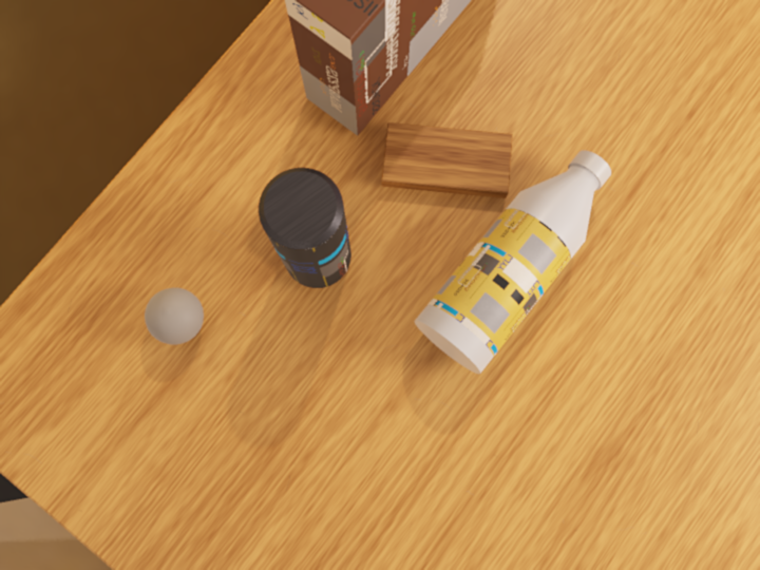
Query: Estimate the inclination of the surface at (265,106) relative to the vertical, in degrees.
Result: 90
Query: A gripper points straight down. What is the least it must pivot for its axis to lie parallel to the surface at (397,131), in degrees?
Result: 90
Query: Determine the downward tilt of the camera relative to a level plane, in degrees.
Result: 79
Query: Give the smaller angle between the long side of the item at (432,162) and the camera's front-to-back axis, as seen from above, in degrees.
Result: 84
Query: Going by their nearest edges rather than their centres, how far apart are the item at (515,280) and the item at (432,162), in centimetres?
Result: 1
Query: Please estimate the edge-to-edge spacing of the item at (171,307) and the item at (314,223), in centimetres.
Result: 7
